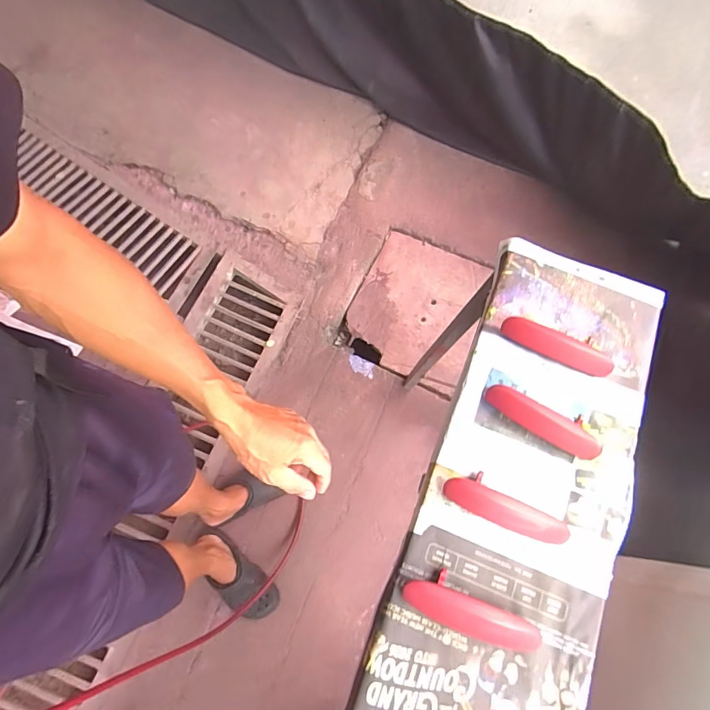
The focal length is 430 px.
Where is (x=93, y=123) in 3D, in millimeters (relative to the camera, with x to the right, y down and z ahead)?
(-1015, -897, 1681)

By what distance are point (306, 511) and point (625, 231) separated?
1314mm

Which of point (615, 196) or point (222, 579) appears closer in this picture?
point (222, 579)

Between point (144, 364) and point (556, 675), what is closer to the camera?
point (144, 364)

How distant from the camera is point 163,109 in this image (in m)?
1.67

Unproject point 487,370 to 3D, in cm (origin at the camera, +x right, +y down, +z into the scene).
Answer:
(19.4, 2.3, 63.4)

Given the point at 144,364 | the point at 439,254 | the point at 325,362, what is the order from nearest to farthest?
the point at 144,364 < the point at 325,362 < the point at 439,254

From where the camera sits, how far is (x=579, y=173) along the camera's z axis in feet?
4.66

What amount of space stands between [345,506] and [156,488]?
0.64 m

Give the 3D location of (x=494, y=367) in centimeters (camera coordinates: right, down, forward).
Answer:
(20.6, 1.8, 63.8)

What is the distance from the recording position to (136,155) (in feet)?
5.34

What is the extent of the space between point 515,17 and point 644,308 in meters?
2.08

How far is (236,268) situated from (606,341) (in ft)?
3.78

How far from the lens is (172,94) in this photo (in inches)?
66.26

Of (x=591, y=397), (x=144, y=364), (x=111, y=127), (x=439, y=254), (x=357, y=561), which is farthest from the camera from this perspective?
(x=111, y=127)

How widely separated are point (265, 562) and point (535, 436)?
863 millimetres

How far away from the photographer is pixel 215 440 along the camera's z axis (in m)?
1.27

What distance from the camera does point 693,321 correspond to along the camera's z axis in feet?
3.62

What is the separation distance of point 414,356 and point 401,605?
0.90m

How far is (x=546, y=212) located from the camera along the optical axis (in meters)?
1.51

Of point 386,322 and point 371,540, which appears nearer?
point 371,540

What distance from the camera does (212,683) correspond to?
106.8 centimetres

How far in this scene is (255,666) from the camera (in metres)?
1.10
